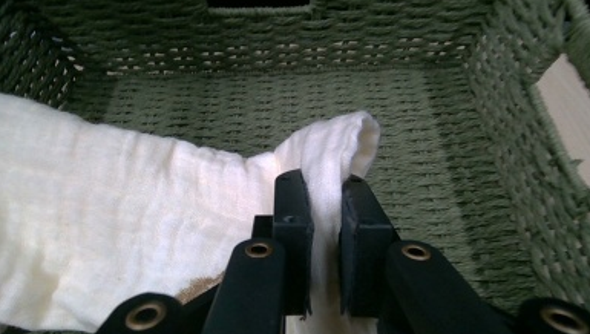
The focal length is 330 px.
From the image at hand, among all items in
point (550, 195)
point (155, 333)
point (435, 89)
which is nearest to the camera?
point (155, 333)

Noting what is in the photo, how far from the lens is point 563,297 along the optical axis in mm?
203

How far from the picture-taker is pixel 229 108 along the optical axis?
1.006 feet

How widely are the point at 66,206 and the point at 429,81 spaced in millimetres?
316

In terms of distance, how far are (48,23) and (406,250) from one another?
328 millimetres

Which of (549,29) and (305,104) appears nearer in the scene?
(549,29)

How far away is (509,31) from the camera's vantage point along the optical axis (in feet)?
0.835

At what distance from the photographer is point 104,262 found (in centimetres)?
8.5

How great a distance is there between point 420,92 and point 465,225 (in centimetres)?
13.2

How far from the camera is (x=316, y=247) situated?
8.4cm

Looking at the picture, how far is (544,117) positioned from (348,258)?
0.692 feet

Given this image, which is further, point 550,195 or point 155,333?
point 550,195

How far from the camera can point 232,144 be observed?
0.287 m

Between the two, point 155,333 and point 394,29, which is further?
point 394,29

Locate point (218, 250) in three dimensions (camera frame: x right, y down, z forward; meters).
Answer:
(-0.020, 0.021, 0.085)

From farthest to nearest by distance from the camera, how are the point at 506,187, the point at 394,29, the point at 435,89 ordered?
1. the point at 435,89
2. the point at 394,29
3. the point at 506,187

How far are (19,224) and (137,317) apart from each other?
59 millimetres

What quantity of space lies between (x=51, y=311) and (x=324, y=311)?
0.072 m

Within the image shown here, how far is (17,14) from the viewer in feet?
0.829

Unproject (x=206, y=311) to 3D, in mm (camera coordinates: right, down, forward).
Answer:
(-17, 28, 63)

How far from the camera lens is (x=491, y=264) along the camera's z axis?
0.234m

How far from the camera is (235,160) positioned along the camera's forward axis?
10.0cm

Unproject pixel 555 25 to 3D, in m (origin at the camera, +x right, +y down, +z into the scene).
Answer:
(0.158, -0.086, 0.208)
